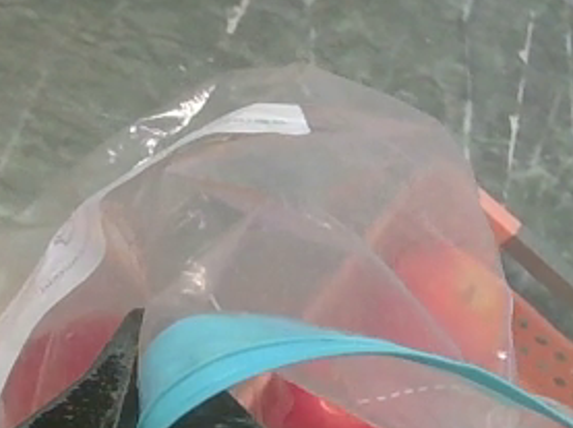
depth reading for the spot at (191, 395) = 10 centimeters.
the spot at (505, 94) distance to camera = 64 centimeters.
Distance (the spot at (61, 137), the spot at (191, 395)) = 38 centimeters.
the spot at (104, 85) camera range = 49 centimeters.
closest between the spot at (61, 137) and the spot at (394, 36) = The spot at (61, 137).
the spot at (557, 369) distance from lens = 50 centimeters.
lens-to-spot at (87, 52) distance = 49 centimeters.
